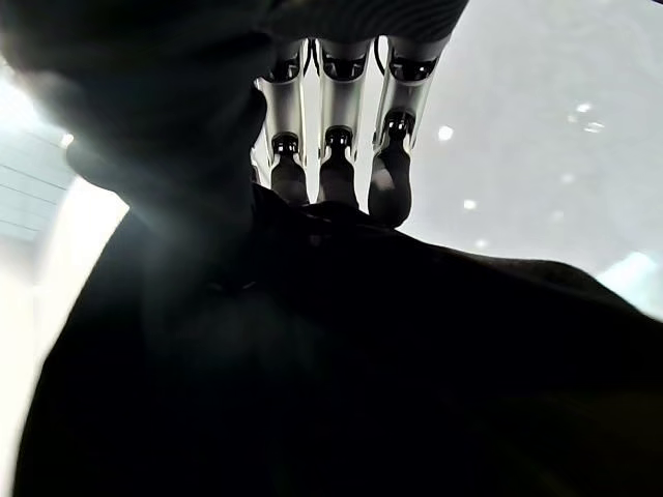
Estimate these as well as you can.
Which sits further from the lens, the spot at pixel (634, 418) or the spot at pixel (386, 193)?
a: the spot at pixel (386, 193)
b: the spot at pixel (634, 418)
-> a
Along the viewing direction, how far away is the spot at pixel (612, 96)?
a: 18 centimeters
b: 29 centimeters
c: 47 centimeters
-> c
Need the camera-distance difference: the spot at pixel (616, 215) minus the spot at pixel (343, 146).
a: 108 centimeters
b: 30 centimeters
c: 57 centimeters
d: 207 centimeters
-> b
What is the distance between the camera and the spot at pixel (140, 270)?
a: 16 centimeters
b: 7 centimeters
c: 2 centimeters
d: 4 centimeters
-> b
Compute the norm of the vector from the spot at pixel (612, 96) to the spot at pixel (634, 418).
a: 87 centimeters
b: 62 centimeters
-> b
